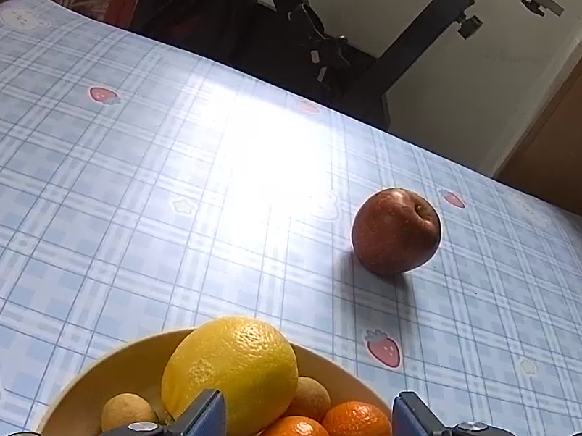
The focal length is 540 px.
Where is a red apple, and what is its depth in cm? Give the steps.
Location: (397, 223)
Edges: (352, 245), (438, 215)
Size in pixels = √((438 - 352)² + (245 - 215)²) = 91 px
Physical size ≈ 6.7 cm
Depth = focal length · physical size / size in pixels = 540 · 6.7 / 91 = 39.8 cm
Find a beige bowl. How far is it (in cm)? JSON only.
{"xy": [71, 422], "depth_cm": 20.7}
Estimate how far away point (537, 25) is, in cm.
113.0
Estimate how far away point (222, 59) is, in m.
1.218
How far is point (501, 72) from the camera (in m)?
1.230
